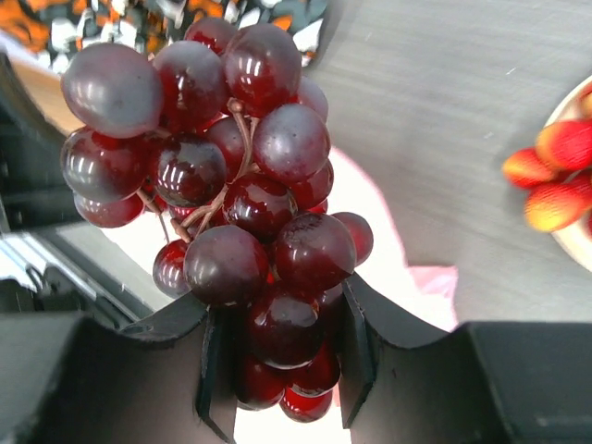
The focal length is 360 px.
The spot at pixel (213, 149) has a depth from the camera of 10.1 centimeters.
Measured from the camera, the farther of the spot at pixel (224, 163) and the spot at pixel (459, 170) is the spot at pixel (459, 170).
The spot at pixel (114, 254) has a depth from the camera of 55.7 centimeters.
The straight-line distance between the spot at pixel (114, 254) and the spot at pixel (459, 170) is 49.7 centimeters.
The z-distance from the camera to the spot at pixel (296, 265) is 9.1 centimeters.
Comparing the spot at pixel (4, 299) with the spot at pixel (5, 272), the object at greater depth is the spot at pixel (5, 272).
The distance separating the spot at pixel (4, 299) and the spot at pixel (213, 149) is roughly 52.9 centimeters.
